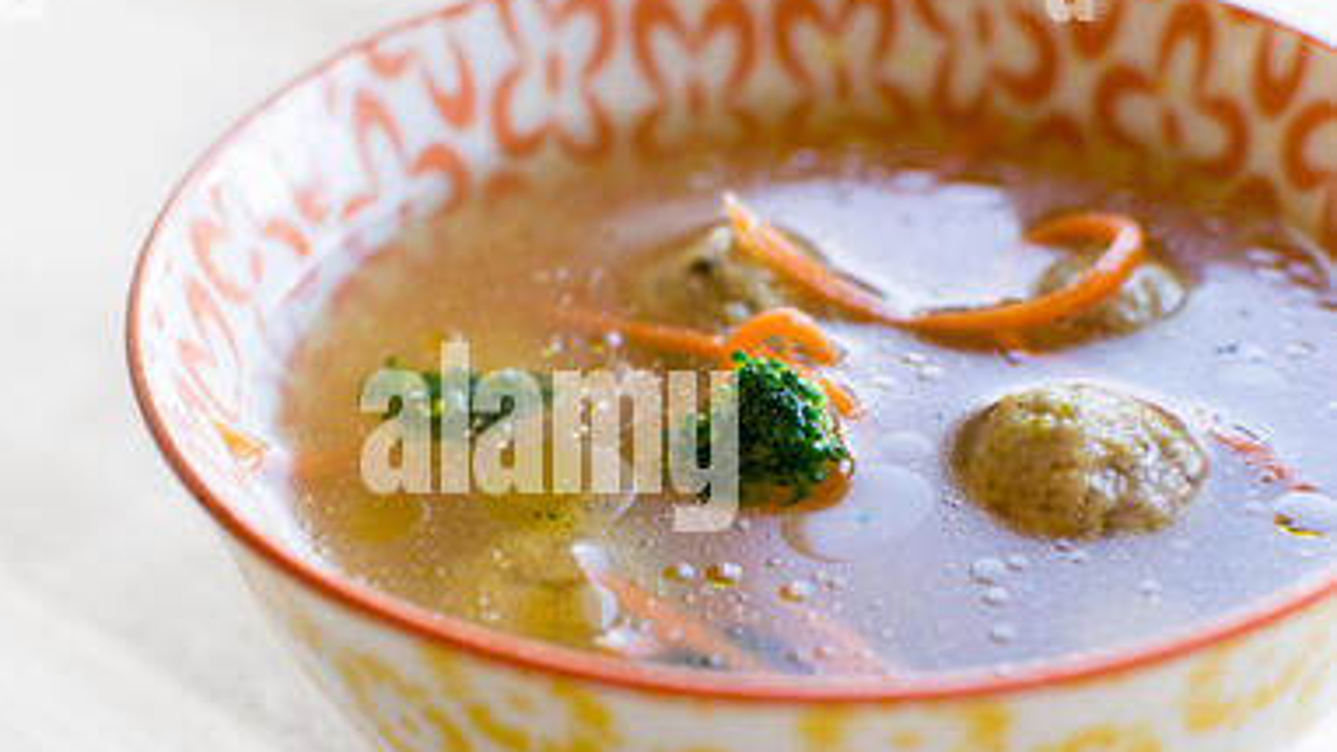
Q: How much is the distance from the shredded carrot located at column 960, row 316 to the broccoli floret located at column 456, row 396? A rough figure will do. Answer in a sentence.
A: As the crow flies, the shredded carrot located at column 960, row 316 to the broccoli floret located at column 456, row 396 is 6 centimetres.
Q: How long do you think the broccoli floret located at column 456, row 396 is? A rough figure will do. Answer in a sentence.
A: Based on the photo, the length of the broccoli floret located at column 456, row 396 is estimated at 2 centimetres.
